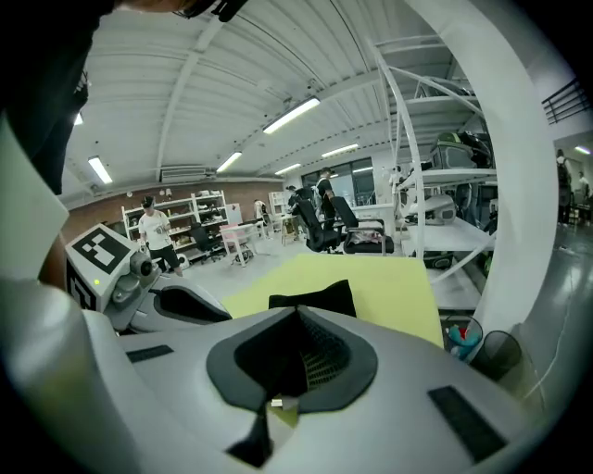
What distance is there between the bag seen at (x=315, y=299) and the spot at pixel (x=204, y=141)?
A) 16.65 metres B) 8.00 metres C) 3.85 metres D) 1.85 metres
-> C
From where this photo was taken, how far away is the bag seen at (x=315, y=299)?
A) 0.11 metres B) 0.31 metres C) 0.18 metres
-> B
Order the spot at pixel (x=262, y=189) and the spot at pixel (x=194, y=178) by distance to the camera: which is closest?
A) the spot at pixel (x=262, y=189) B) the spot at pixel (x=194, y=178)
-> B
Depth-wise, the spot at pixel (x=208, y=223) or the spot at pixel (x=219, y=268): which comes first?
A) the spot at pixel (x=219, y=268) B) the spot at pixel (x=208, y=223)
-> A
